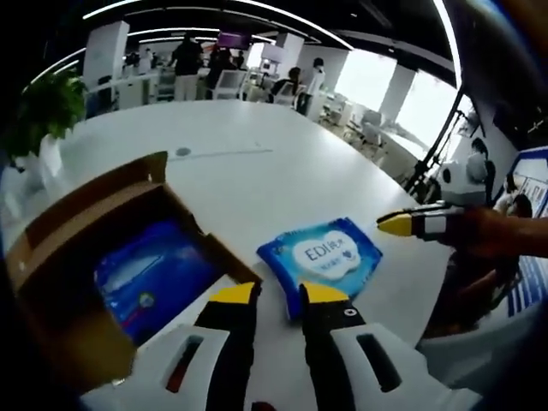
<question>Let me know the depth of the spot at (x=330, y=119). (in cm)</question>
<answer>415.8 cm</answer>
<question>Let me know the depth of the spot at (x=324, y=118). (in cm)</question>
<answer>415.8 cm</answer>
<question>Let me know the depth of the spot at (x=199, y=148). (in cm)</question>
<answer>41.5 cm</answer>
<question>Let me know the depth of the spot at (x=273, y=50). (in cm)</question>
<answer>284.5 cm</answer>
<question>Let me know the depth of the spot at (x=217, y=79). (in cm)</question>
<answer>193.0 cm</answer>
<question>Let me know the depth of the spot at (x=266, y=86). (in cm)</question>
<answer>325.7 cm</answer>
